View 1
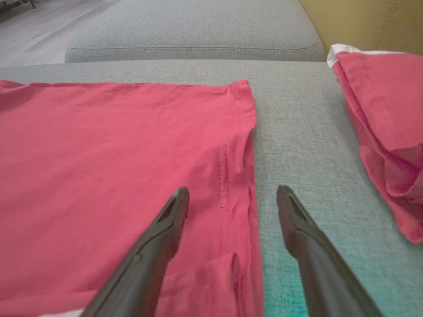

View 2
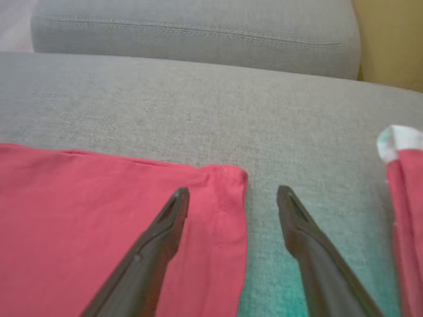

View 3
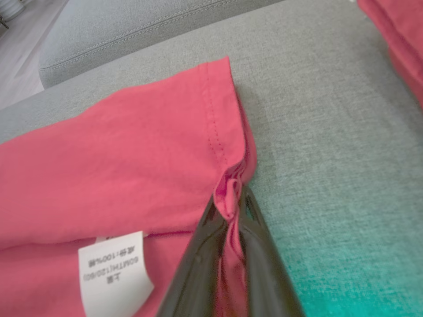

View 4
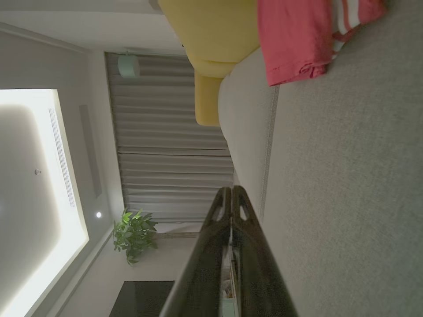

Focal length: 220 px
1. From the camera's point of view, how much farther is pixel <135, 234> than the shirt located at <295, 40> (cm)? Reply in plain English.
Relative to the shirt located at <295, 40>, pixel <135, 234> is further back by 318.9 cm.
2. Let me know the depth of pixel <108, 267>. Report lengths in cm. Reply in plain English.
From the lens, pixel <108, 267> is about 312.3 cm away.
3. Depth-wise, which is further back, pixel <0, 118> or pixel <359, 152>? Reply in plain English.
Of the two, pixel <0, 118> and pixel <359, 152>, the farther is pixel <0, 118>.
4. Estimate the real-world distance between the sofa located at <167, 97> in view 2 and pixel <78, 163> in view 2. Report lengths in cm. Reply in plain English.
The actual distance between the sofa located at <167, 97> in view 2 and pixel <78, 163> in view 2 is close to 8.2 cm.
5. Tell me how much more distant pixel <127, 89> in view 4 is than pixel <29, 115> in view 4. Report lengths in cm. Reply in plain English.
Subtracting the depth of pixel <29, 115> in view 4 from that of pixel <127, 89> in view 4 gives 111.8 cm.
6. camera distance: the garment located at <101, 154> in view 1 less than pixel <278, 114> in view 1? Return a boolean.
True
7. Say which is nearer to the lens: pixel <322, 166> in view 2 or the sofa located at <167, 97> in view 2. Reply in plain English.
Between pixel <322, 166> in view 2 and the sofa located at <167, 97> in view 2, the one that comes first in depth is pixel <322, 166> in view 2.
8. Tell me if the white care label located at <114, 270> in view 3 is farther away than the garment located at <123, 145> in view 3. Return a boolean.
False
